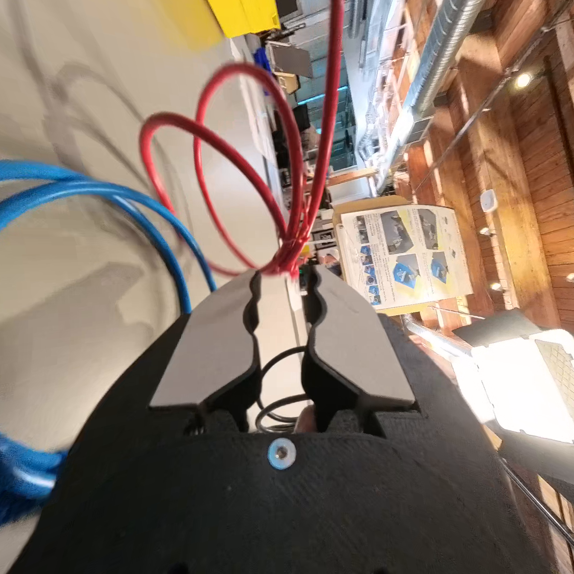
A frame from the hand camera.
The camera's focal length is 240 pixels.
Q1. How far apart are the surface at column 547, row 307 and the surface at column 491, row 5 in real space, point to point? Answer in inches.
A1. Approximately 147.0 inches.

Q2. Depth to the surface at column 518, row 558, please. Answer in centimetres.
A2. Somewhere near 4.0 centimetres.

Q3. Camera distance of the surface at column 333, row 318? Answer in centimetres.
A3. 9.1 centimetres, roughly.

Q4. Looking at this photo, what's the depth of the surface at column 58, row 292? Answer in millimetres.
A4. 107 millimetres.

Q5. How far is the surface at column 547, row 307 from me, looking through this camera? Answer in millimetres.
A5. Around 2864 millimetres.

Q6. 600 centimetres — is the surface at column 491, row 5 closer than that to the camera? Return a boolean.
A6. True

